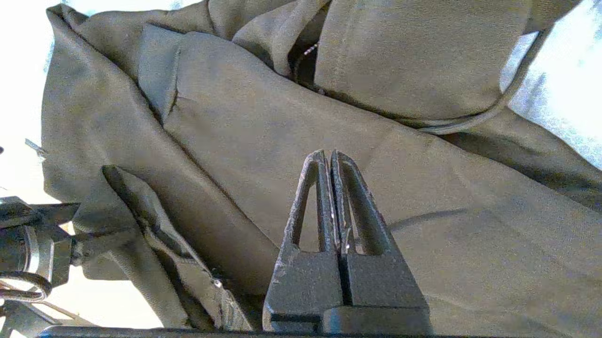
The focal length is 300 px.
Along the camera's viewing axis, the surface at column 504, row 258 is 21.6 cm out.
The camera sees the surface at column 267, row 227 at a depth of 29.7 cm.
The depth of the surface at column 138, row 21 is 30.0 cm.
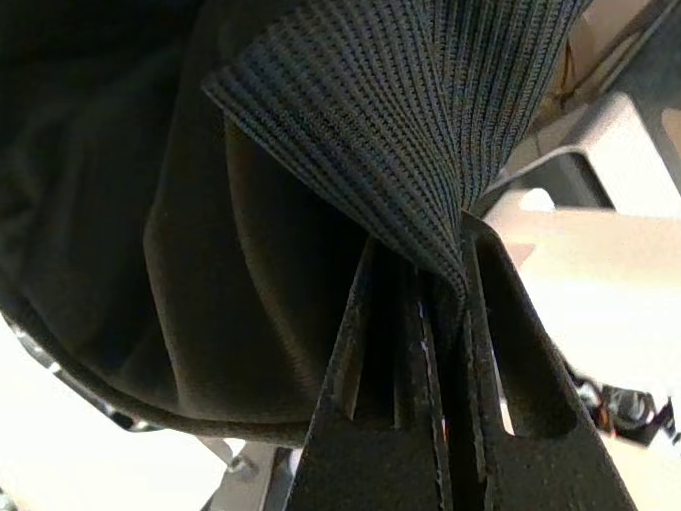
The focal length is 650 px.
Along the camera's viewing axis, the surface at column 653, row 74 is 39.6 cm out.
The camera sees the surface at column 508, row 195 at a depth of 35.8 cm.
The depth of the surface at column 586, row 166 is 36.7 cm.
